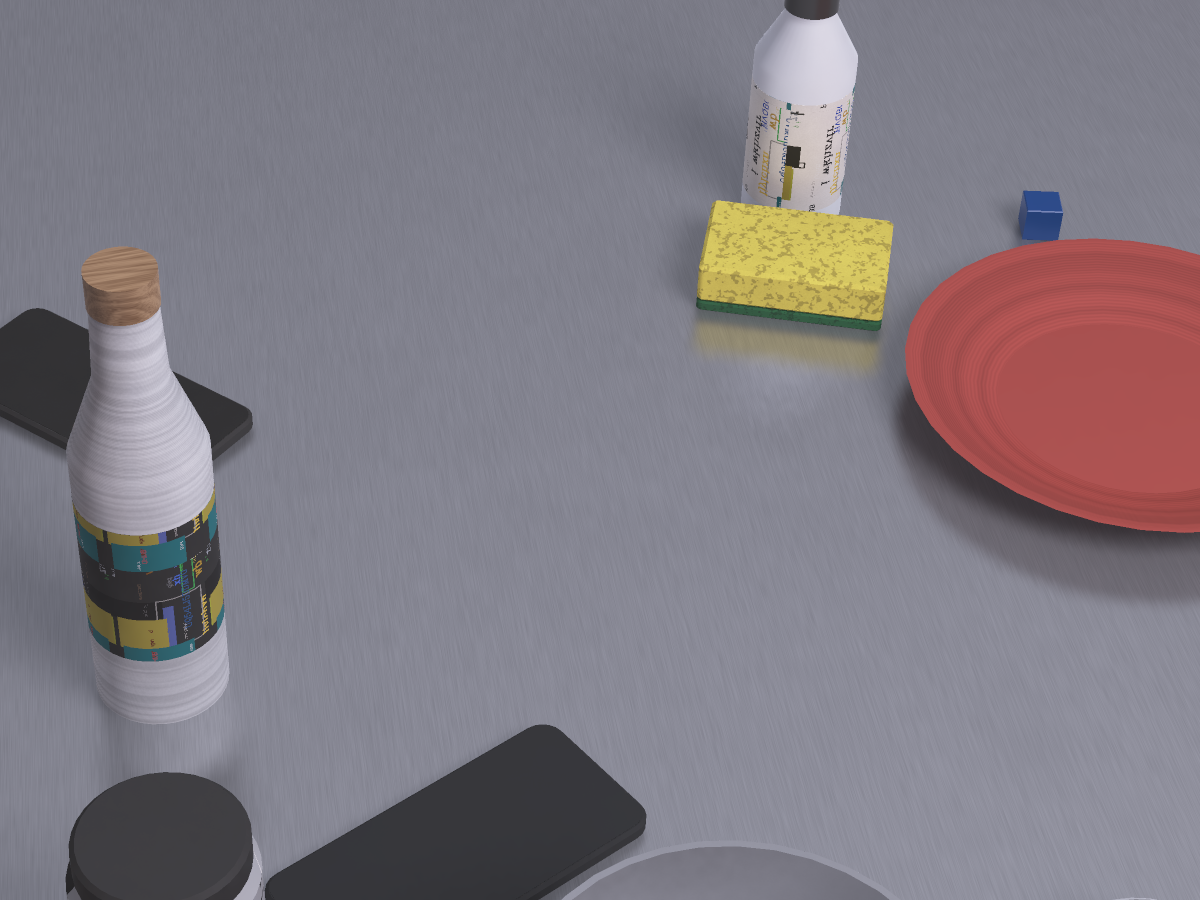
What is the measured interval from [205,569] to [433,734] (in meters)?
0.129

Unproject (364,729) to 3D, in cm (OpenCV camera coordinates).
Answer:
(-10.5, 12.5, 113.4)

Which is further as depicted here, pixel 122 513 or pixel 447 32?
pixel 447 32

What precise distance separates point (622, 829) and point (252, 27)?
0.688 metres

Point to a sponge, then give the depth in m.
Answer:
(795, 265), 1.361 m

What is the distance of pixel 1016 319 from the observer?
1366 mm

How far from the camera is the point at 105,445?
40.75 inches

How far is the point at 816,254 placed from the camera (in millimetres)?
1369

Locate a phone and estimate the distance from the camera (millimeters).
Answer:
[479,831], 1081 millimeters

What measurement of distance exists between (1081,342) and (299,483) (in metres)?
0.427

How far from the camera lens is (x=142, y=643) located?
3.601 feet

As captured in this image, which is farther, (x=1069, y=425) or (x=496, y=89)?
(x=496, y=89)

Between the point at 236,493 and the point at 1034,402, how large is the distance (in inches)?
16.32

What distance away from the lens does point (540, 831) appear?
1.082 meters

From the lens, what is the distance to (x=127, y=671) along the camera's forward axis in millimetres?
1111

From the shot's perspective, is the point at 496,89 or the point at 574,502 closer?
the point at 574,502

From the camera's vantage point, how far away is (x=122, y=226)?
4.637 ft

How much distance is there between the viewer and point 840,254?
137.0 cm

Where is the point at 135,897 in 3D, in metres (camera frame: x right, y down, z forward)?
(-0.163, 0.157, 0.889)
